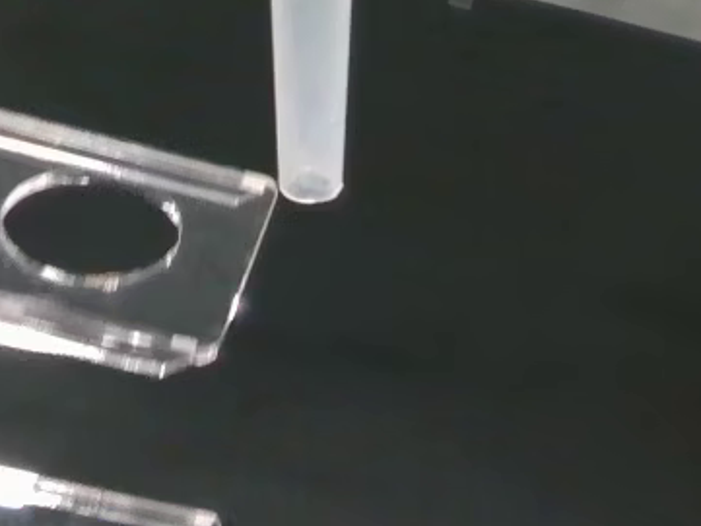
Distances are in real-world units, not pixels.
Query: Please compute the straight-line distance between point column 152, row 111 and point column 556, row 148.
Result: It comes to 9.5 inches.
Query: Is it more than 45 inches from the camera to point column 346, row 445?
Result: no
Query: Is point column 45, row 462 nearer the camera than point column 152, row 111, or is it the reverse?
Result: point column 45, row 462
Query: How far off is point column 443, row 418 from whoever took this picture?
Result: The camera is 21.4 inches from point column 443, row 418.
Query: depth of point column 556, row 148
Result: That's 28.5 inches.
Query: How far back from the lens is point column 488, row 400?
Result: Roughly 21.9 inches from the viewpoint.
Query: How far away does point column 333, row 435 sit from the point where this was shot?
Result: Estimated at 20.7 inches.
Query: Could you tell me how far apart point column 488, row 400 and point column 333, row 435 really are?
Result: Best guess: 3.1 inches.
